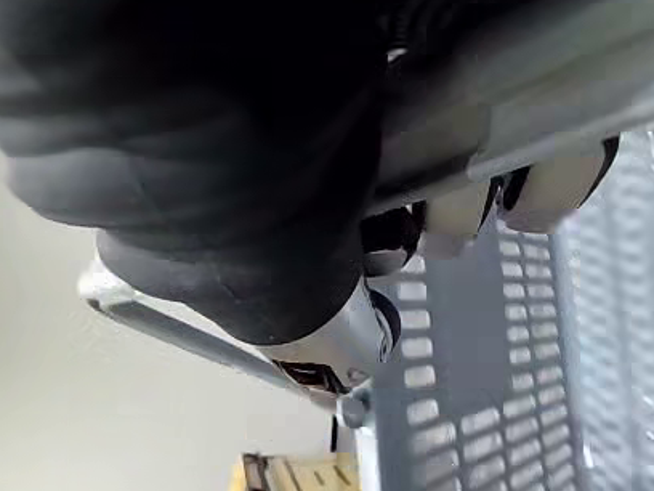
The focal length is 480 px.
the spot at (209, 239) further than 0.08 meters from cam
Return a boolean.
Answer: false
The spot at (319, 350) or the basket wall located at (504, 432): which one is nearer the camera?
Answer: the spot at (319, 350)
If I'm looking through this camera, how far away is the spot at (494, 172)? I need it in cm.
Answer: 7.1 centimeters
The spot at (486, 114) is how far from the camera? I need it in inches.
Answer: 2.5 inches
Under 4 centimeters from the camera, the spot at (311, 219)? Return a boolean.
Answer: false
